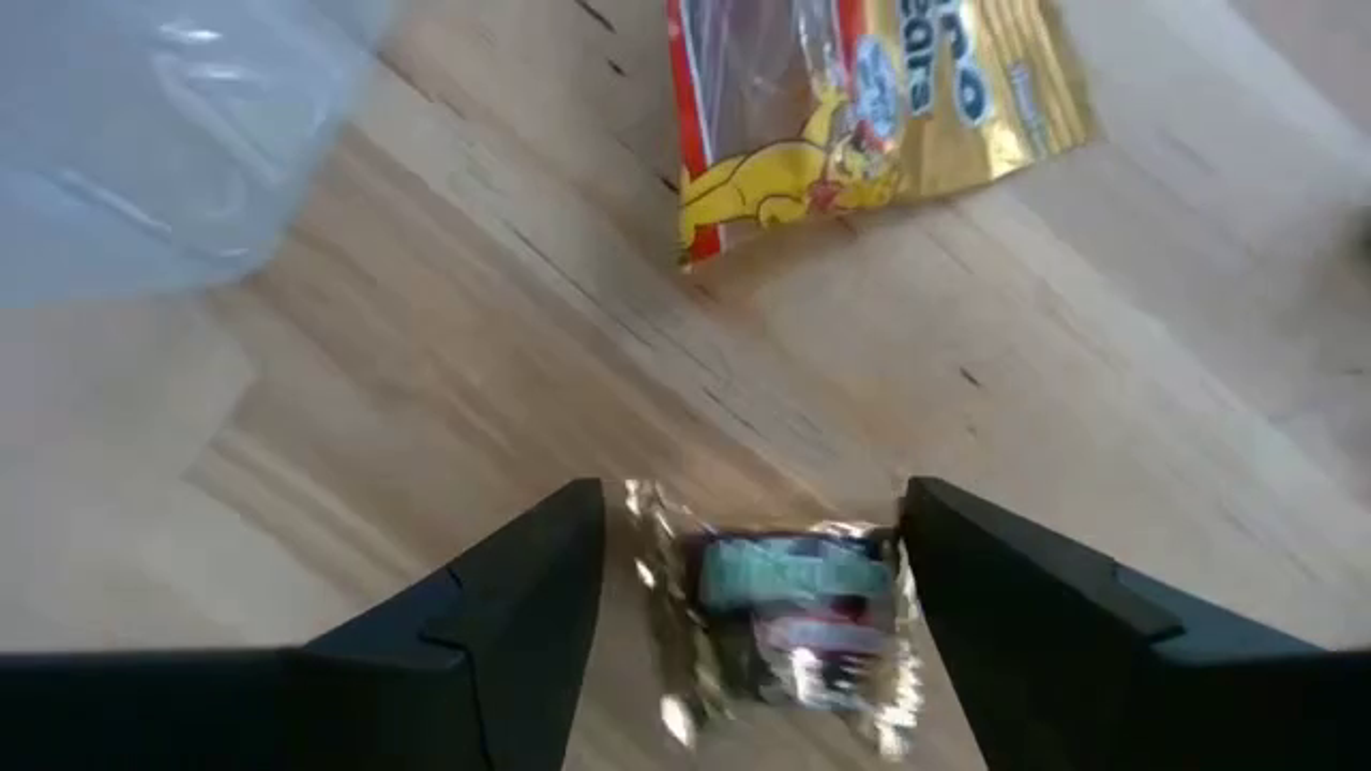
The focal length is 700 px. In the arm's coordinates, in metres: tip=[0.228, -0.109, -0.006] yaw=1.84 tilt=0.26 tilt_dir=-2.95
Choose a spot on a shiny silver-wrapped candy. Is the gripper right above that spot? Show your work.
Shiny silver-wrapped candy: at (793, 611)
Spot straight below the gripper: (762, 496)
Offset right in the image ≈ 0.004 m
Offset up in the image ≈ -0.016 m
Image right, in the arm's axes = (cos(yaw), sin(yaw)) = (cos(1.84), sin(1.84)) = (-0.266, 0.964)
Image up, in the arm's axes = (-sin(yaw), cos(yaw)) = (-0.964, -0.266)
Move = offset right × image right + offset up × image up = 0.004 × (-0.266, 0.964) + (-0.016) × (-0.964, -0.266) = (0.014, 0.008) m
Goal = tip + move = (0.228, -0.109) + (0.014, 0.008) = (0.242, -0.101) m
Length of the move = √(0.014² + 0.008²) = 0.016 m
Lined up (within 0.02 m)? 0.016 < 0.02, so yes
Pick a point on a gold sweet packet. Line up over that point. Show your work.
Gold sweet packet: at (857, 108)
Spot straight below the gripper: (762, 496)
Offset right in the image ≈ 0.013 m
Offset up in the image ≈ 0.060 m
Image right, in the arm's axes = (cos(yaw), sin(yaw)) = (cos(1.84), sin(1.84)) = (-0.266, 0.964)
Image up, in the arm's axes = (-sin(yaw), cos(yaw)) = (-0.964, -0.266)
Move = offset right × image right + offset up × image up = 0.013 × (-0.266, 0.964) + 0.060 × (-0.964, -0.266) = (-0.061, -0.003) m
Goal = tip + move = (0.228, -0.109) + (-0.061, -0.003) = (0.167, -0.112) m
Length of the move = √((-0.061)² + (-0.003)²) = 0.061 m
Lined up to begin with (within 0.02 m)? 0.061 ≥ 0.02, so no
